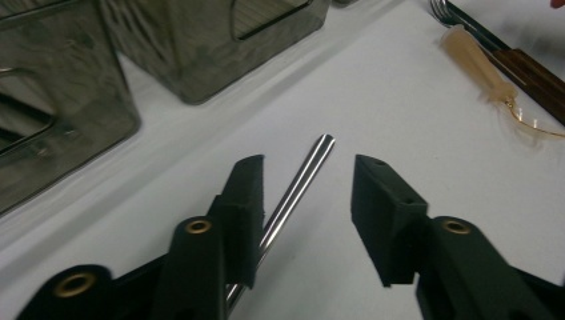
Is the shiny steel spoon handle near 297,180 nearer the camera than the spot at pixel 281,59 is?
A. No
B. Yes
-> B
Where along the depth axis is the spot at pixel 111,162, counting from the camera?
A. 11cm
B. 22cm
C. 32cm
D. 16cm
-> D
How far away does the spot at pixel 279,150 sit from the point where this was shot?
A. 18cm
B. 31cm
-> A
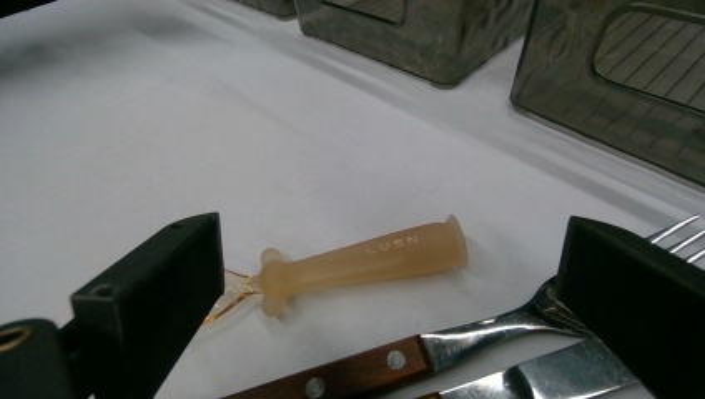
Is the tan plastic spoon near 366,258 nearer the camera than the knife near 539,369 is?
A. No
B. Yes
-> A
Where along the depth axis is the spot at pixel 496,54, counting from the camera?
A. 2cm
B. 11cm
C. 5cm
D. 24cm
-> D
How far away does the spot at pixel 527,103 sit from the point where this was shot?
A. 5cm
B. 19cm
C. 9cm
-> B
